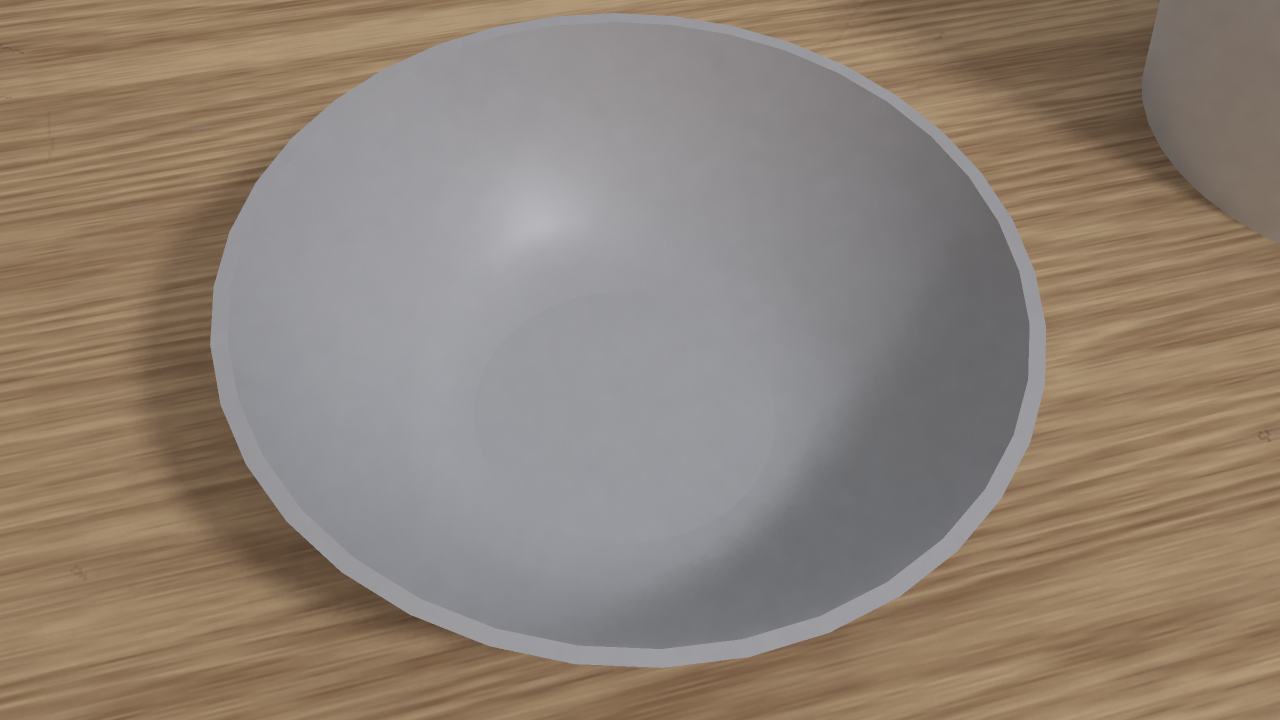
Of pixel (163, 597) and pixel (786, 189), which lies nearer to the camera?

pixel (163, 597)

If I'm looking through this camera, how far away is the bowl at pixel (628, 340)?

around 0.284 meters

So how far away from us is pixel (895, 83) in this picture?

around 0.344 meters

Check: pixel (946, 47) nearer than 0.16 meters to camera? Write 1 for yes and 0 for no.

0

